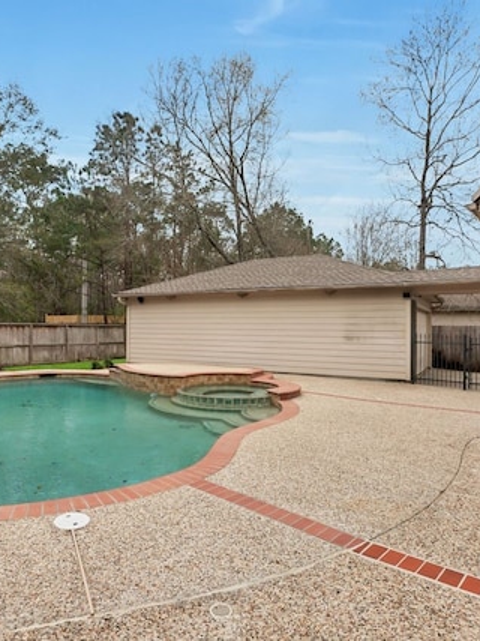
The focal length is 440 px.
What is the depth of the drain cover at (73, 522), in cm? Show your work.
Opposite edges: (52, 523), (90, 520)
Real size ≈ 28.7 cm
Size in the image = √((90 - 52)² + (523 - 520)²) = 38 px
Distance = focal length · real size / size in the image = 440 · 28.7 / 38 = 332.3 cm
